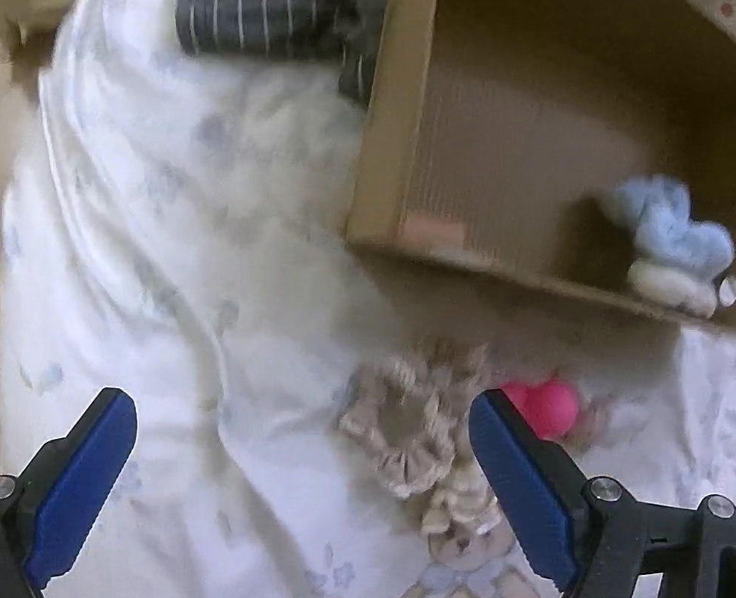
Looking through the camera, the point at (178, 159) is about 9 inches away.
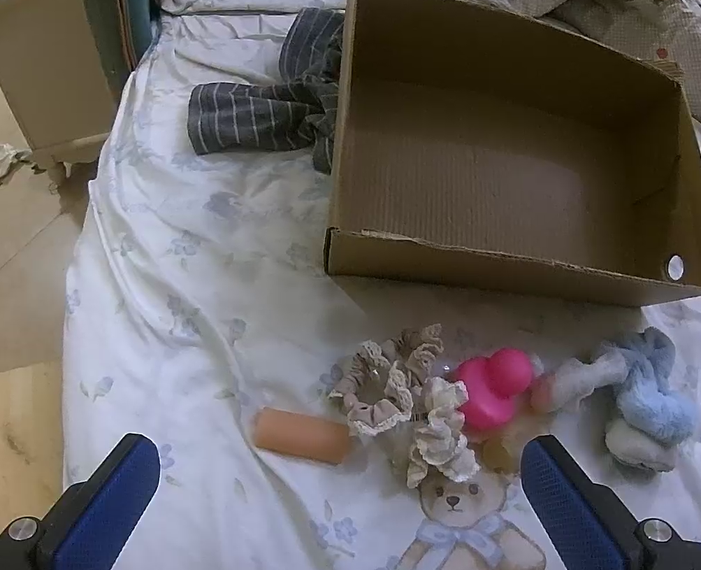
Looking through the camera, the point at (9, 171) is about 38 inches away.
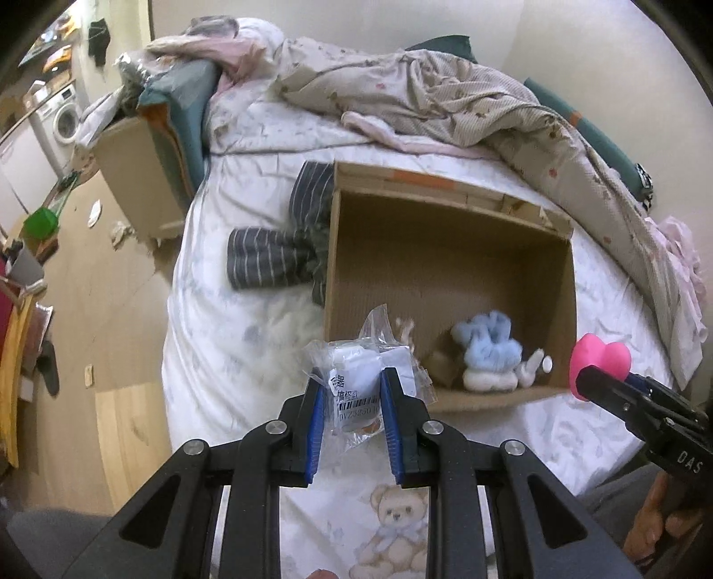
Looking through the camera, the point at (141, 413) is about 20 inches away.
